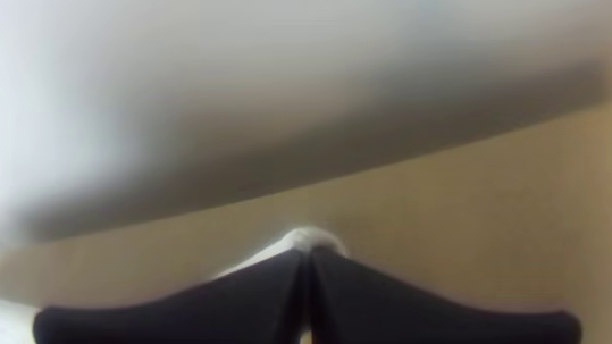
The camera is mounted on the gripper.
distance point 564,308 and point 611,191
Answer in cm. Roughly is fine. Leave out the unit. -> 8
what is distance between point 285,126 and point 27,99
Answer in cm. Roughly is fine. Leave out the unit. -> 38
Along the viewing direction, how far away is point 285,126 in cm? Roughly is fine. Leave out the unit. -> 49
